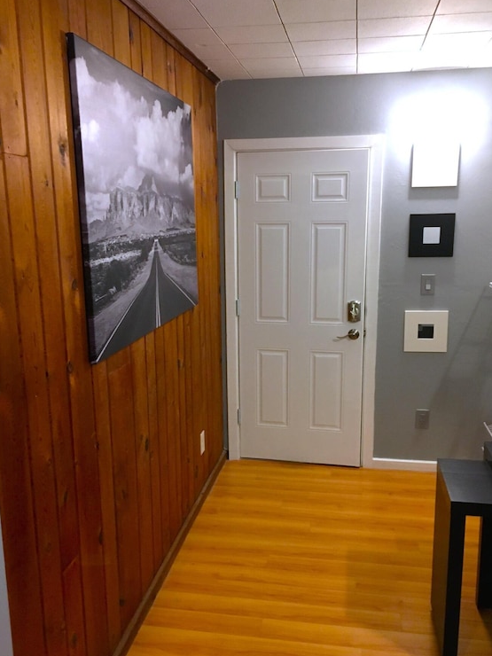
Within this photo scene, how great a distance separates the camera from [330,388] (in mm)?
3750

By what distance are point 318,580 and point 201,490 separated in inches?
38.3

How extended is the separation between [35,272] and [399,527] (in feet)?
7.86

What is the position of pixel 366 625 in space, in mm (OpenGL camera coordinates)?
(491, -1211, -2328)

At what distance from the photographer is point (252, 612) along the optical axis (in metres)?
2.41

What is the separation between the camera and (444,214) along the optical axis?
342cm

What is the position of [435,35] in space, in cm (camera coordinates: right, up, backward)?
(84, 129, -261)

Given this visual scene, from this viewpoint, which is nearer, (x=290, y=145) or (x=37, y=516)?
(x=37, y=516)

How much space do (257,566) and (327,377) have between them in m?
1.38

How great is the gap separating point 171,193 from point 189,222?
0.30 metres

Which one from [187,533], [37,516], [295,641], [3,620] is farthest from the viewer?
[187,533]

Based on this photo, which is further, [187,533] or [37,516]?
[187,533]

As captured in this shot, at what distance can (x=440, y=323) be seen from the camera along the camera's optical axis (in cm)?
352

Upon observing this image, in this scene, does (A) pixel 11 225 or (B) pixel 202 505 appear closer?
(A) pixel 11 225

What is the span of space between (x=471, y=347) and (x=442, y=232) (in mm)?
717

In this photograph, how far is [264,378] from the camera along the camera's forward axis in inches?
151

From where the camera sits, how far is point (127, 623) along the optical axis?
223 centimetres

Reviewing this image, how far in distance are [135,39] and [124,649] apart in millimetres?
2295

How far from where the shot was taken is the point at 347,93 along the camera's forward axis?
11.2ft

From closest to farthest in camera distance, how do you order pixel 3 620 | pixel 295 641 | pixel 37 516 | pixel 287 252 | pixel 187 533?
pixel 3 620 → pixel 37 516 → pixel 295 641 → pixel 187 533 → pixel 287 252

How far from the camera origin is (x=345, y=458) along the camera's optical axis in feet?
12.5

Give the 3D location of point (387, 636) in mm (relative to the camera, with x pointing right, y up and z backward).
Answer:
(561, -1222, -2262)

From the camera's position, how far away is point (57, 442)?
167 cm
